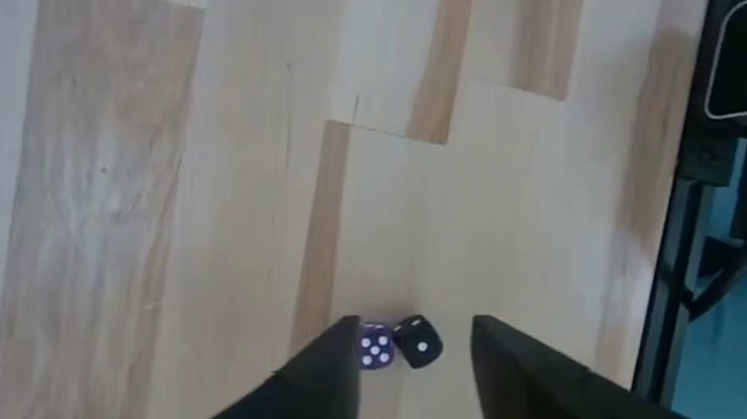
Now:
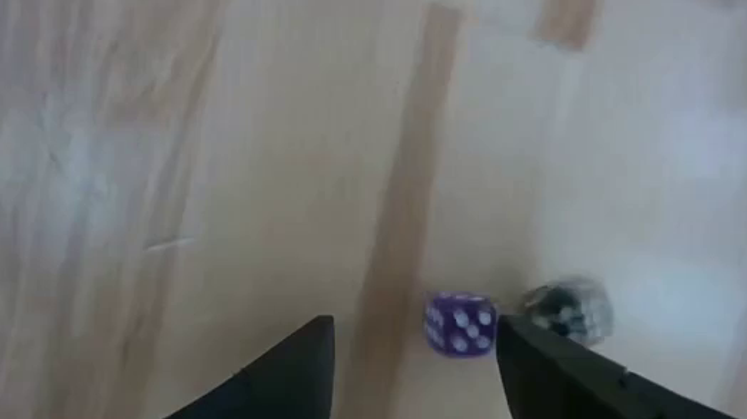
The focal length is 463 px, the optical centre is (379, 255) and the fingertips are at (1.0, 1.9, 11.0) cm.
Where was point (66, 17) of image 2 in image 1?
[81, 159]
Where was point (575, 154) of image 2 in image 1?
[445, 220]
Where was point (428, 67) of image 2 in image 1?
[328, 167]
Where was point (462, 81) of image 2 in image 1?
[355, 174]
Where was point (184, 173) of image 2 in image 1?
[163, 256]
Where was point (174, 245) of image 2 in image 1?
[160, 305]
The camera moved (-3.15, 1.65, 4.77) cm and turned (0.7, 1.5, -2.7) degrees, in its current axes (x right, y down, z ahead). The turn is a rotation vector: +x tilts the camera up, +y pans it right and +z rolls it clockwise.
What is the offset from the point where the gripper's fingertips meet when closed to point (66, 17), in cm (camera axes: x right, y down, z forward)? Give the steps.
In image 1: (81, 159)
Lens distortion: small
With the camera's turn undone = (81, 159) rotated by (-0.7, -1.5, 2.7) degrees = (69, 149)
Disparity in y = 149 − 17 = 132 px
Pixels from centre = 149 − 255 = -106 px
Depth = (focal length × move down − pixels from centre × move ahead) ÷ disparity = (463 × 1.65 − (-106) × 4.77) ÷ 132 = (763.95 − (-505.62)) ÷ 132 = 1269.57 ÷ 132 = 9.6 cm
Right of the camera = (x − centre x) × depth ÷ focal length = (66 − 379) × 9.6 ÷ 463 = -6.5 cm
Down from the camera = (y − centre y) × depth ÷ focal length = (17 − 255) × 9.6 ÷ 463 = -4.9 cm
From the fingertips = (right, down, depth) − fingertips = (-6.5, -4.9, 9.6) − (1.0, 1.9, 11.0) = (-7.5, -6.8, -1.4) cm
Is that point where the fingertips would close? no
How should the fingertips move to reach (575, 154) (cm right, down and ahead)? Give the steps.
In image 1: (445, 220)
Lens distortion: small
With the camera's turn undone = (445, 220) rotated by (-0.7, -1.5, 2.7) degrees = (434, 229)
Disparity in x = 434 − 575 = -141 px
Pixels from centre = 434 − 379 = 55 px
Depth = (focal length × move right − pixels from centre × move ahead) ÷ disparity = (463 × (-3.15) − 55 × 4.77) ÷ (-141) = (-1458.45 − 262.35) ÷ (-141) = -1720.8 ÷ (-141) = 12.2 cm
Right of the camera = (x − centre x) × depth ÷ focal length = (575 − 379) × 12.2 ÷ 463 = 5.2 cm
Down from the camera = (y − centre y) × depth ÷ focal length = (154 − 255) × 12.2 ÷ 463 = -2.7 cm
From the fingertips = (right, down, depth) − fingertips = (5.2, -2.7, 12.2) − (1.0, 1.9, 11.0) = (4.2, -4.6, 1.2) cm
Is that point where the fingertips would close? no
